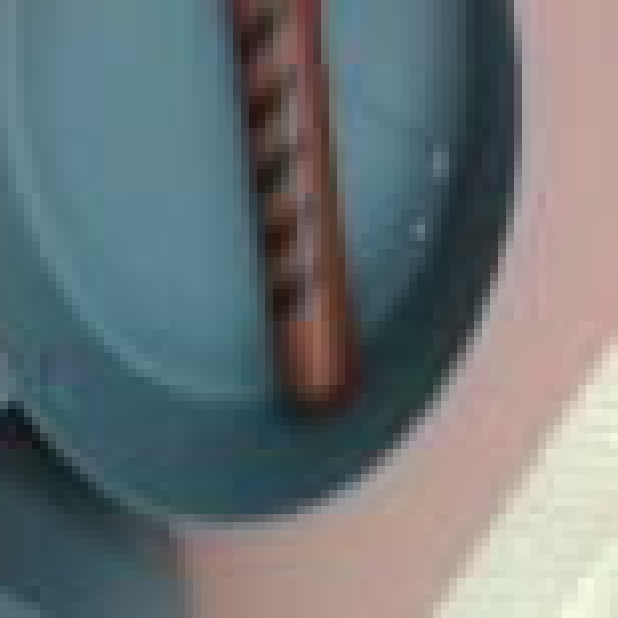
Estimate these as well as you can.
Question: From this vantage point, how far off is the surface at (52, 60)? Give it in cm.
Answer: 28.8 cm

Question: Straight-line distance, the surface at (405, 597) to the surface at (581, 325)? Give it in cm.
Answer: 9.0 cm

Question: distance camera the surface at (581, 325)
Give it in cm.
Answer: 33.0 cm

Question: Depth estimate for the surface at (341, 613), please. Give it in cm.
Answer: 33.5 cm

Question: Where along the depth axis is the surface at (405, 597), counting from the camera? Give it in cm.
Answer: 33.8 cm

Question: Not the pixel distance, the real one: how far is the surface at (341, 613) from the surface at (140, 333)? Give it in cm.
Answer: 10.0 cm

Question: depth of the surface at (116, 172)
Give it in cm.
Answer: 30.0 cm

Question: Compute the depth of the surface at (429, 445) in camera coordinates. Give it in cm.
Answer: 32.4 cm

